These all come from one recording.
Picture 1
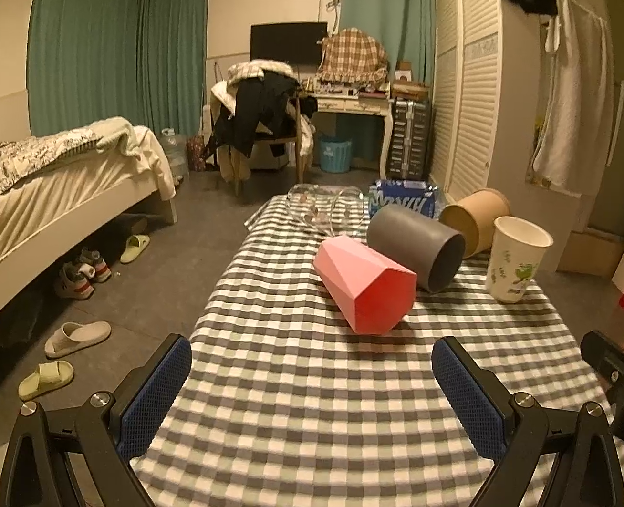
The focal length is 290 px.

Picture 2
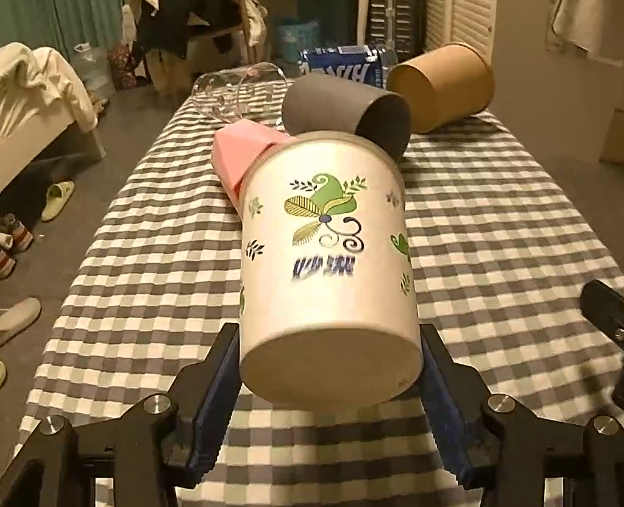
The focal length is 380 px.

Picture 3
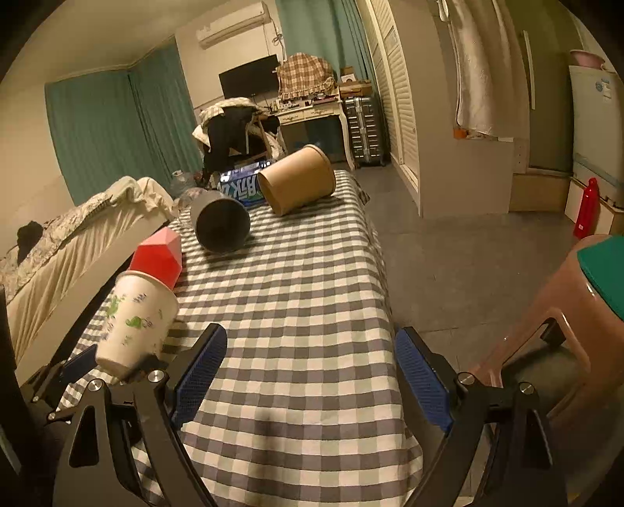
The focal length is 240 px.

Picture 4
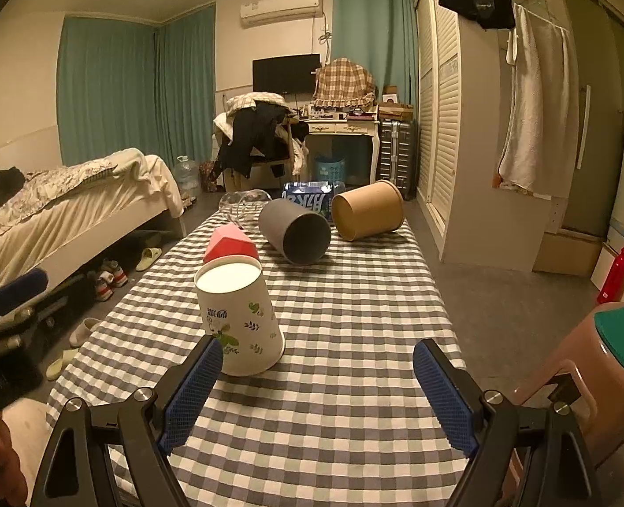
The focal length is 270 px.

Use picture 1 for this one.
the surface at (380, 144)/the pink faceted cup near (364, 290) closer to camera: pink faceted cup near (364, 290)
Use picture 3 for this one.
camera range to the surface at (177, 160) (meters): 2.89
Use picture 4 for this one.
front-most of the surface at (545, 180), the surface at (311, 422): surface at (311, 422)
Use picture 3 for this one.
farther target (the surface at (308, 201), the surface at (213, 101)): surface at (213, 101)
